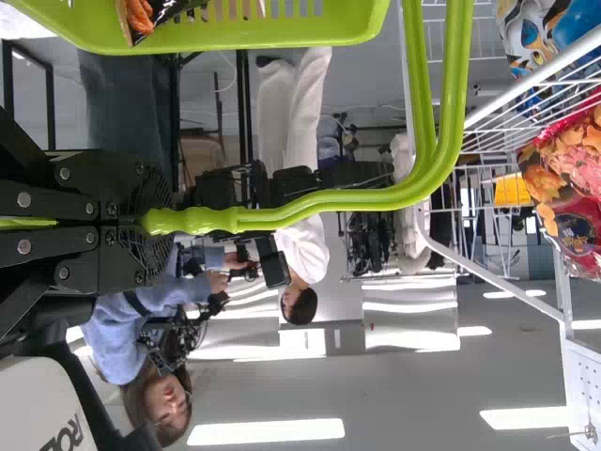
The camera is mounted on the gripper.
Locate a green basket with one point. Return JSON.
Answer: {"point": [282, 35]}
